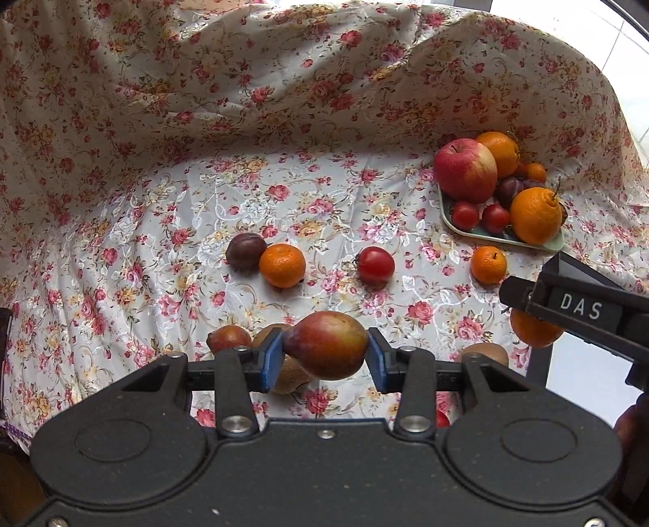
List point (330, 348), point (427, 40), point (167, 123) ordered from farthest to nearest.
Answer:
point (167, 123) → point (427, 40) → point (330, 348)

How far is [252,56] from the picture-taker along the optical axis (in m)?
0.311

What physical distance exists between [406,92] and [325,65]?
10.3 cm

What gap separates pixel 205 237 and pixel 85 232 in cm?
20.7

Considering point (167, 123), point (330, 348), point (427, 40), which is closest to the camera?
point (330, 348)

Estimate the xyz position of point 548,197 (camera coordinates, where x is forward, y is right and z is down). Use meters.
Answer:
(0.268, 0.248, -0.075)

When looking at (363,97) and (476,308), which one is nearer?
(476,308)

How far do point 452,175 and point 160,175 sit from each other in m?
0.381

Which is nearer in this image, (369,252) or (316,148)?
(369,252)

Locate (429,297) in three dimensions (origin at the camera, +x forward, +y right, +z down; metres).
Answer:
(0.288, 0.101, 0.033)

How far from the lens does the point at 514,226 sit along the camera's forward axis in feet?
1.012

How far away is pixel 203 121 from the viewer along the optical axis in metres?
0.343

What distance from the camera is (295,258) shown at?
275mm

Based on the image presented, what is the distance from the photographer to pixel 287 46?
302 millimetres

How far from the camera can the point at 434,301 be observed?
286 millimetres

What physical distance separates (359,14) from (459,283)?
13.18 inches

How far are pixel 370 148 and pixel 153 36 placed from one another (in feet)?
1.130

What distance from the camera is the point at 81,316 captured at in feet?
0.868

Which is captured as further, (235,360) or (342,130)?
(342,130)

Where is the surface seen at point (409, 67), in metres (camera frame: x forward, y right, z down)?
(0.297, 0.097, -0.235)

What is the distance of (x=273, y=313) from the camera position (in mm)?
281

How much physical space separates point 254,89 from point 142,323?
305 millimetres

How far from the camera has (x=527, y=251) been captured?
1.039ft
